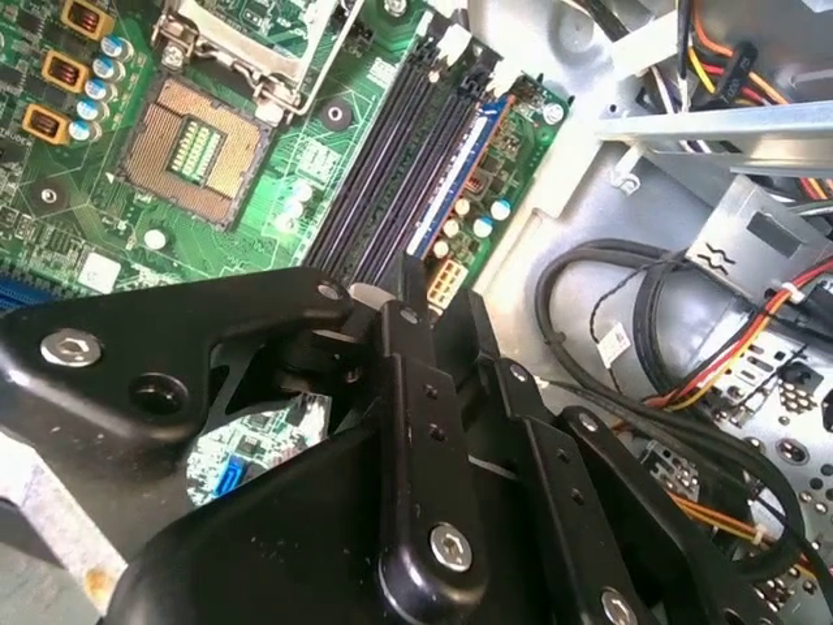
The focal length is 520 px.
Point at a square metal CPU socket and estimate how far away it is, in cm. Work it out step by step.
Position in the image: (195, 152)
Endpoints: (170, 201), (219, 101)
Size in pixels = √((219 - 170)² + (201 - 101)²) = 111 px
Actual size ≈ 4.1 cm
Distance = focal length × actual size / size in pixels = 520 × 4.1 / 111 = 19.2 cm
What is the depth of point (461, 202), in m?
0.20
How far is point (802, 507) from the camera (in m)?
0.21
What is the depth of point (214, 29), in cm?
17.1
